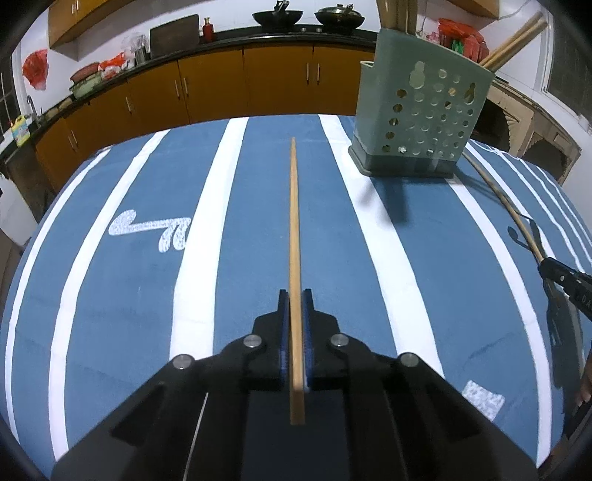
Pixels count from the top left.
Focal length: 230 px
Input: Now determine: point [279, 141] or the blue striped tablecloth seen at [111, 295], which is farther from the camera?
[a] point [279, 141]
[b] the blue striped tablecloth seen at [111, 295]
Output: [a]
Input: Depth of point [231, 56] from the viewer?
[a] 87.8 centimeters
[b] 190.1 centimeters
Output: [a]
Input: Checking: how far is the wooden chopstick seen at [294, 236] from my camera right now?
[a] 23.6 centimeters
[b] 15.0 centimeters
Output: [b]
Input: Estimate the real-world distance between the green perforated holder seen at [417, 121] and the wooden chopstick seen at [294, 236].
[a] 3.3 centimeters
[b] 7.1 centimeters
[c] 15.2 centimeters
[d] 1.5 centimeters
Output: [c]
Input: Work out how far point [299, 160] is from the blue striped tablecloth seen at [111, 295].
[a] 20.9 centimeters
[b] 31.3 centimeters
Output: [a]
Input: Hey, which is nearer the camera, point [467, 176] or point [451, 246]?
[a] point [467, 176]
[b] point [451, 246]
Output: [b]
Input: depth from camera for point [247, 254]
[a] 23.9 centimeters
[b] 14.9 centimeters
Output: [b]
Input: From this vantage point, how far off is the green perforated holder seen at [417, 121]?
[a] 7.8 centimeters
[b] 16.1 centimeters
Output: [b]
